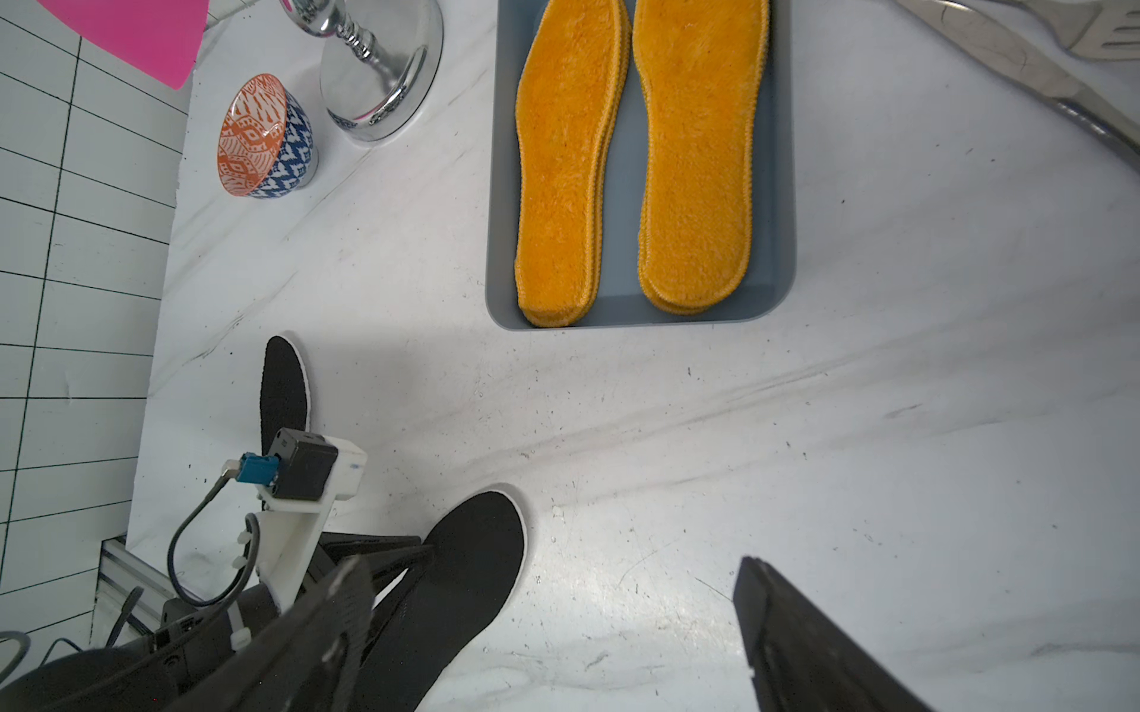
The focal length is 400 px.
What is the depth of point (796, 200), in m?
0.24
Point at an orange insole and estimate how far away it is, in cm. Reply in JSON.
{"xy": [572, 82], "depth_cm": 28.4}
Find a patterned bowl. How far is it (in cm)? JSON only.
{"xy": [247, 167], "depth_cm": 43.5}
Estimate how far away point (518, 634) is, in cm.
28.7
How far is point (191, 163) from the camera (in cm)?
57.1
